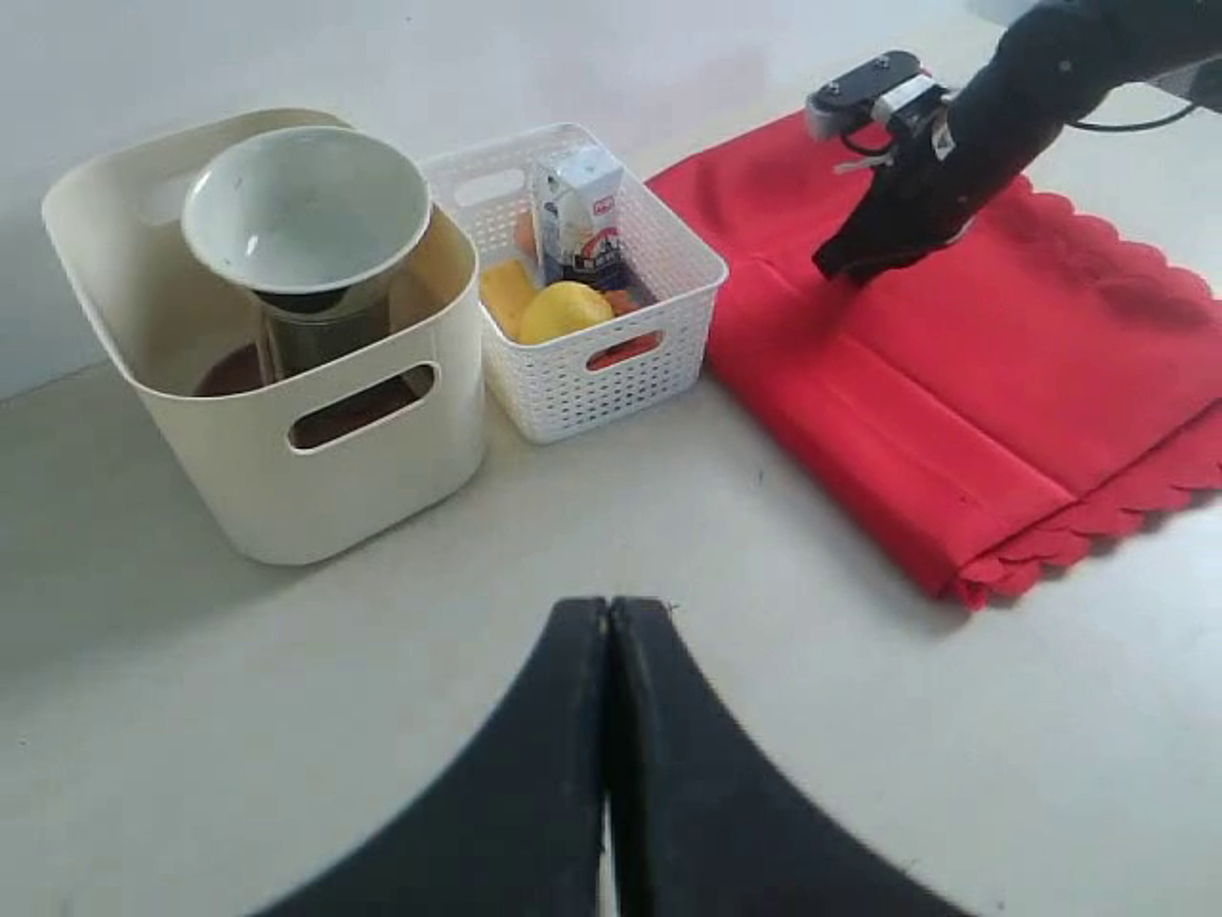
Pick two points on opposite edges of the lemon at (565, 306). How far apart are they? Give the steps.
True size ≈ 5.4 cm
Opposite edges: (520, 322), (602, 295)
Size in the image = √((602 - 520)² + (322 - 295)²) = 86 px
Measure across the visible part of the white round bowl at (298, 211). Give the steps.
True size ≈ 12.8 cm
Opposite edges: (184, 210), (430, 210)
Size in the image = 430 - 184 = 246 px
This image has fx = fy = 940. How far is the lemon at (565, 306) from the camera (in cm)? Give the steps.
Distance = focal length · true size / size in the image = 940 · 5.4 / 86 = 59.0 cm
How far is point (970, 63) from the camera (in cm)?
92.6
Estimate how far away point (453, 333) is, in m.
0.46
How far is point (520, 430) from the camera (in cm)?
58.9
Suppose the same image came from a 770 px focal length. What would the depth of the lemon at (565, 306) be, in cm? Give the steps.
Distance = focal length · true size / size in the image = 770 · 5.4 / 86 = 48.3 cm
